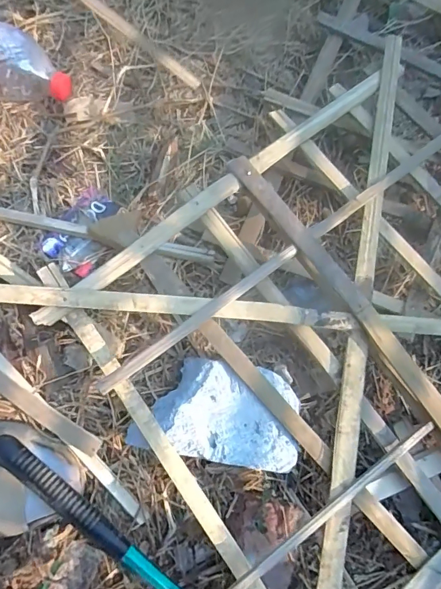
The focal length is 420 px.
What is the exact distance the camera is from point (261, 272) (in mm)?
446

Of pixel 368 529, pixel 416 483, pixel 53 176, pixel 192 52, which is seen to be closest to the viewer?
pixel 416 483

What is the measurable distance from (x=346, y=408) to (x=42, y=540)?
359 millimetres

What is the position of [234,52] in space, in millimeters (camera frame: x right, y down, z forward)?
(20, -347, 603)

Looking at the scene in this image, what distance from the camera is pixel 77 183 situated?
547 millimetres

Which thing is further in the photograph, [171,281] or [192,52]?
[192,52]

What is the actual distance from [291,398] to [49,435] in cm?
27.2

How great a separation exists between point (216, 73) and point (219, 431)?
0.476m

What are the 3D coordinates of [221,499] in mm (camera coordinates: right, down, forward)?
(2, 230, 472)

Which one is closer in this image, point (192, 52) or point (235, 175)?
point (235, 175)

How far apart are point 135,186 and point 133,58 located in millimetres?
198

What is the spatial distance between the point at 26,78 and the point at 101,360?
17.16 inches

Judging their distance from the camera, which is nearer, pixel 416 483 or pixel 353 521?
pixel 416 483

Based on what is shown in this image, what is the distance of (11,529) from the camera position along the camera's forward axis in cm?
42.2

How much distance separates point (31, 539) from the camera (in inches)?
18.14

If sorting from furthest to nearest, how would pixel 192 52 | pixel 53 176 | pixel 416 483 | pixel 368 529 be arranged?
pixel 192 52 > pixel 53 176 > pixel 368 529 > pixel 416 483

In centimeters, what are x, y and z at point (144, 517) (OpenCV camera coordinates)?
(-8.5, 25.1, 47.3)

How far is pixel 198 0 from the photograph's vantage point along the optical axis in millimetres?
617

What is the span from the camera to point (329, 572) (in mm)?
381

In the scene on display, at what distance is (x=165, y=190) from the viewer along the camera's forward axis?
1.825 ft

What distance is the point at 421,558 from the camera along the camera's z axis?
40.1cm

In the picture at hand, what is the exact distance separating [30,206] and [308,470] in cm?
46.5

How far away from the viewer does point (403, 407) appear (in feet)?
1.616
